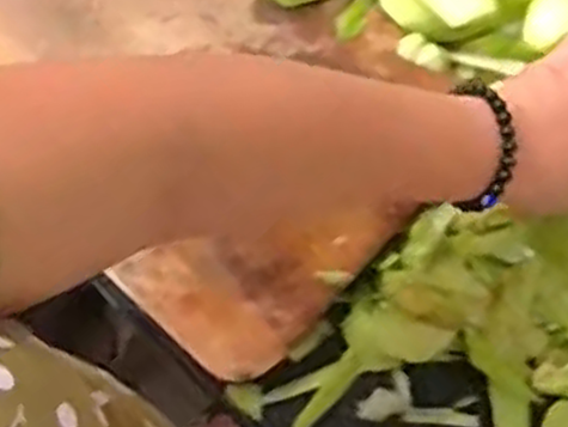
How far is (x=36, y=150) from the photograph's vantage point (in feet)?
0.934

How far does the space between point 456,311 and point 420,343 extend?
0.099ft

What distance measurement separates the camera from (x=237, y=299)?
0.538 metres

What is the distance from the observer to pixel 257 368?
1.773 feet

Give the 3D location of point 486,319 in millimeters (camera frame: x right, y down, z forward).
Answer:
(125, 65, 565)

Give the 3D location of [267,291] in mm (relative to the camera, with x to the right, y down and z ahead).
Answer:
(-10, 46, 543)

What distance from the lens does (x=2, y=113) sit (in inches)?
11.20

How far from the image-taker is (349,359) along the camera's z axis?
1.847 feet

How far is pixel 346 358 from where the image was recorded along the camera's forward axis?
0.564 meters

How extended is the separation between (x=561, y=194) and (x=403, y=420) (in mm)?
170

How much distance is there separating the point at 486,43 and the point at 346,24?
9.5cm

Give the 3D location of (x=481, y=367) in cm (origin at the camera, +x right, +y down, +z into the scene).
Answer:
(12.2, 9.5, 56.8)

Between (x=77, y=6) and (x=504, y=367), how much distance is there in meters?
0.348

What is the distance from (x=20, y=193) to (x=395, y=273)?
12.71 inches

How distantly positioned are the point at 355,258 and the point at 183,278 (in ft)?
0.341

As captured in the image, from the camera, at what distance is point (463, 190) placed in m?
0.445

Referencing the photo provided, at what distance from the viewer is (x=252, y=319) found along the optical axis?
0.538m

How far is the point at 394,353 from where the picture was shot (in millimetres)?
562
